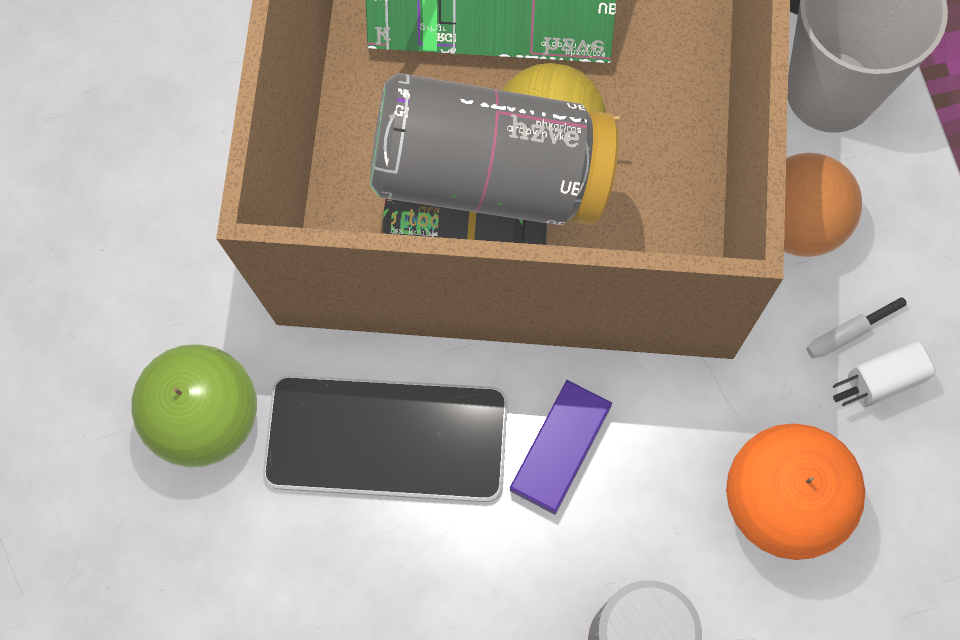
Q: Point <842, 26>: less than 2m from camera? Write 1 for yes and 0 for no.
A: 1
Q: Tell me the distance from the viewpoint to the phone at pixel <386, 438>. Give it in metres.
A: 0.814m
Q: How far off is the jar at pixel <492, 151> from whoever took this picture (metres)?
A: 0.708m
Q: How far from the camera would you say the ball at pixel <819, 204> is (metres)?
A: 0.786m
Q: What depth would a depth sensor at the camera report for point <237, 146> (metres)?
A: 0.697m
